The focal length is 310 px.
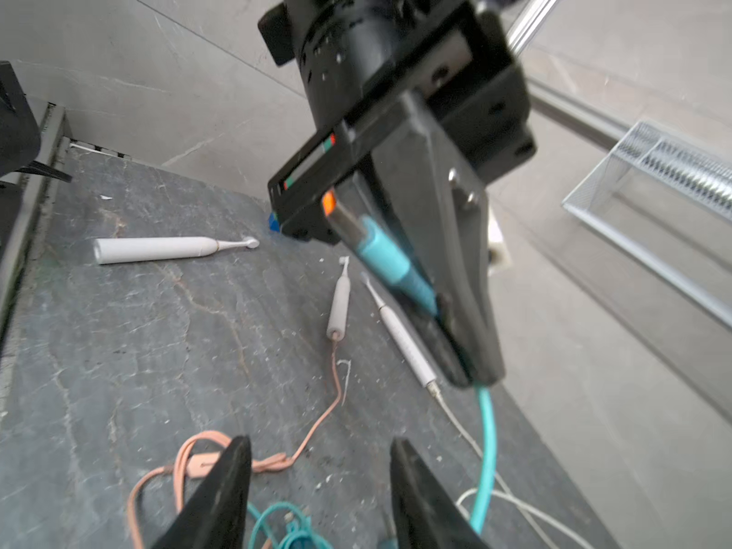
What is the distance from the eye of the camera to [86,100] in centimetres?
41.4

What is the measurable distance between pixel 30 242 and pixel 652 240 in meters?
0.82

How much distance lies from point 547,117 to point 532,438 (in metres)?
0.56

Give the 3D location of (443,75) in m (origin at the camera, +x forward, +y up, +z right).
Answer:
(0.108, 0.063, 0.025)

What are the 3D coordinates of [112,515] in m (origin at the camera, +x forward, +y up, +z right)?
(0.178, -0.146, -0.165)

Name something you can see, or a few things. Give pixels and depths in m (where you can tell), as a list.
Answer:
- white-cabled toothbrush [401,333]
- large white toothbrush [158,250]: 0.322 m
- pink-cabled toothbrush [339,304]: 0.453 m

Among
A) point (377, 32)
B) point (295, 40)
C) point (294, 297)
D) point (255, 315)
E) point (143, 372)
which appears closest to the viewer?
point (377, 32)

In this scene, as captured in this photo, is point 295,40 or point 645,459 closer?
point 295,40

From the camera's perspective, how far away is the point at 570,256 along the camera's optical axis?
2.026 ft

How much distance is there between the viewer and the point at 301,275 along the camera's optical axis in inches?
18.89

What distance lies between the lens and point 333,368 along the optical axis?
38.7cm

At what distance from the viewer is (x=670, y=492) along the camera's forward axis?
0.50 metres

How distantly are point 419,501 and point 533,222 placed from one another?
687 mm

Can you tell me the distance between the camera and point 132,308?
0.901 ft

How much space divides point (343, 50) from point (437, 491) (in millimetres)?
143

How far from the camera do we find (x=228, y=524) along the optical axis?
0.193ft

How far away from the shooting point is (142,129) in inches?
18.55

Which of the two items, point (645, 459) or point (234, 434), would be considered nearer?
point (234, 434)
